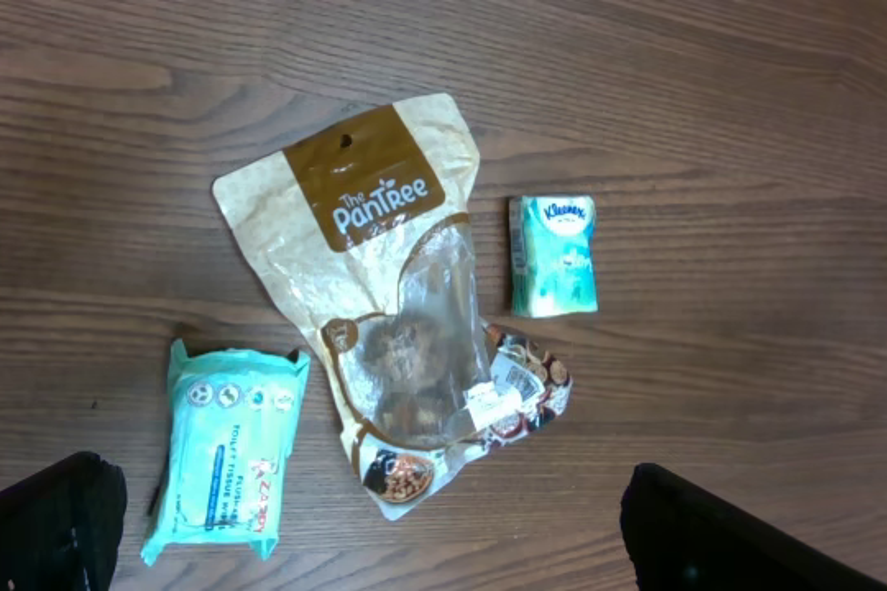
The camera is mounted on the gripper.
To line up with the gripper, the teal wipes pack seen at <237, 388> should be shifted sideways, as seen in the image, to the right.
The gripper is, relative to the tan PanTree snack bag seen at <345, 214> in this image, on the right.
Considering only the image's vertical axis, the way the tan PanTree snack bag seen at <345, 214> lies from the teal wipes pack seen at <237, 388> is up.
